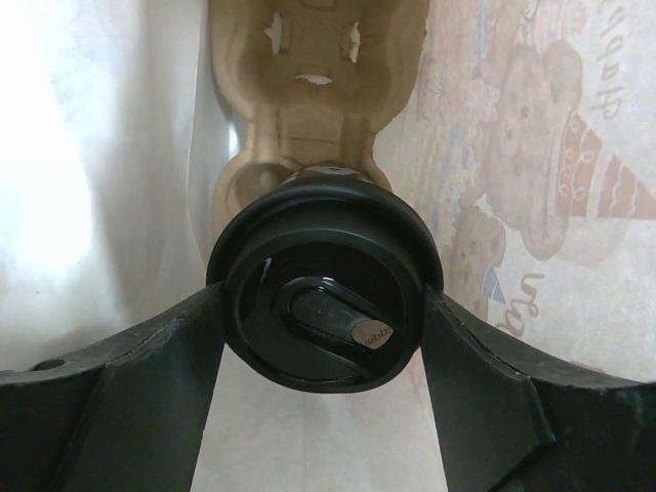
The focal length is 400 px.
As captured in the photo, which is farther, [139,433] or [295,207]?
[295,207]

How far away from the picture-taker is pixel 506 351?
0.08m

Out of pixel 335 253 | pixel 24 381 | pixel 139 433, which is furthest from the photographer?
pixel 335 253

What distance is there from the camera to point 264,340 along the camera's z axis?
14.4 centimetres

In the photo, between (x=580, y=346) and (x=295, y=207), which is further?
(x=580, y=346)

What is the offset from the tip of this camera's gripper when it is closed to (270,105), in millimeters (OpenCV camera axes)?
(-26, -85, 42)

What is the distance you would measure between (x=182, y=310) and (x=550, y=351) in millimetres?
169

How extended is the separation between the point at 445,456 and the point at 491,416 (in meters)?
0.04

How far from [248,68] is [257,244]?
0.333 ft

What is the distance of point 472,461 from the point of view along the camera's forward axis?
0.289 feet

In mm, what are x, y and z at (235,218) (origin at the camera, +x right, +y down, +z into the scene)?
(-34, -9, 137)

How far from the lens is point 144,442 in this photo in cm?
8.5

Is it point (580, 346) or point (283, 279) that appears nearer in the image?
point (283, 279)

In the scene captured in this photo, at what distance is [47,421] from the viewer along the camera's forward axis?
0.06 metres

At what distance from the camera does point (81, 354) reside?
84 millimetres

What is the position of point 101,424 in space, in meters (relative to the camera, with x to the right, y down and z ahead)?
(-0.041, 0.032, 0.070)

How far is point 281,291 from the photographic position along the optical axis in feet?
0.45

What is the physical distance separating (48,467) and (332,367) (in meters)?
0.10

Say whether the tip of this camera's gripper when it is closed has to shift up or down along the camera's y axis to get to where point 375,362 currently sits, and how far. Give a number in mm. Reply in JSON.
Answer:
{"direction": "down", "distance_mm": 24}

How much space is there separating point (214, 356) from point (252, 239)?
4.0cm

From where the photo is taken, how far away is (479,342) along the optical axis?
0.293 ft

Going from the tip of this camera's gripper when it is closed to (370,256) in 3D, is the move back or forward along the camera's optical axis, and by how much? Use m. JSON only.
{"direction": "back", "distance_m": 0.018}

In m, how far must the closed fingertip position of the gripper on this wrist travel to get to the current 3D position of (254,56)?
0.12

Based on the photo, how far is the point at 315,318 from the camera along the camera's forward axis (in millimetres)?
142

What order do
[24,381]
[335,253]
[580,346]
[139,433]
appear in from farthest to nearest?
[580,346] → [335,253] → [139,433] → [24,381]

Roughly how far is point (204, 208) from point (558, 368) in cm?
23.1

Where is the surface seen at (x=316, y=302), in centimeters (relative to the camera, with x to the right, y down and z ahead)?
(-0.7, 2.0, 13.9)
